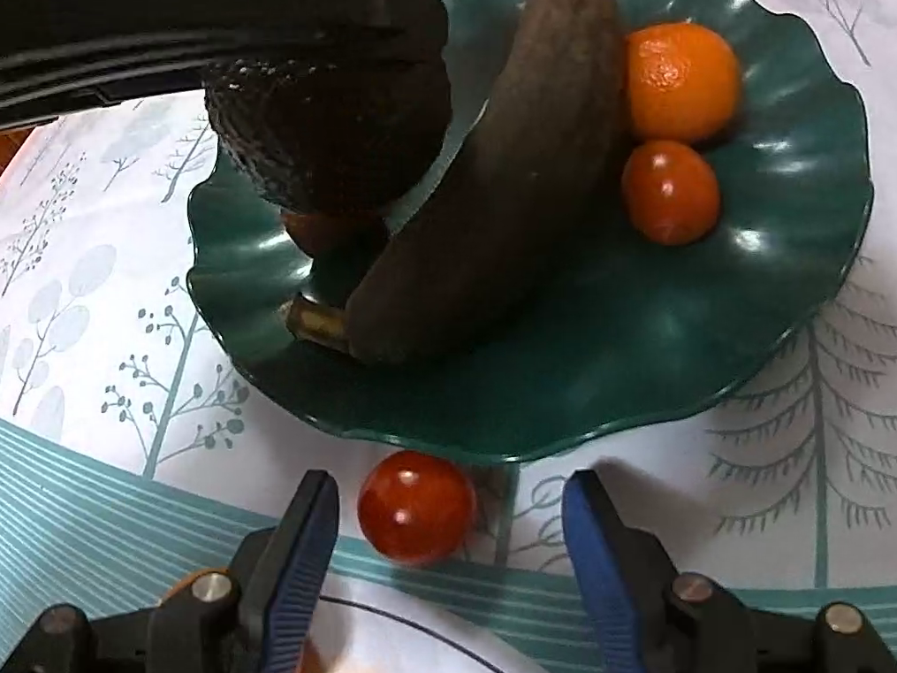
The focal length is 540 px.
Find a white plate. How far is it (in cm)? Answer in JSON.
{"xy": [536, 671], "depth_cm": 10.9}
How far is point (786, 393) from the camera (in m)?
0.120
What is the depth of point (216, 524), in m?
0.151
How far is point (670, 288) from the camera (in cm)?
13.7
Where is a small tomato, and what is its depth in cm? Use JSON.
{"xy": [669, 194], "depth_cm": 12.9}
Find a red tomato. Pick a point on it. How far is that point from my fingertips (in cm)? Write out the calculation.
Where the fingertips would meet: pixel (454, 490), depth ≈ 12.9 cm
Red tomato: pixel (417, 508), depth ≈ 11.3 cm
Forward = object depth − fingertip depth = 11.3 − 12.9 = -1.6 cm
Right of the fingertips ≈ -0.8 cm
Down from the fingertips ≈ 0.0 cm
Total distance = √(forward² + right² + down²) = √((-1.6)² + (-0.8)² + 0.0²) = 1.8 cm
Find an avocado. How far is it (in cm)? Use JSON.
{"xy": [324, 132], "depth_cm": 10.3}
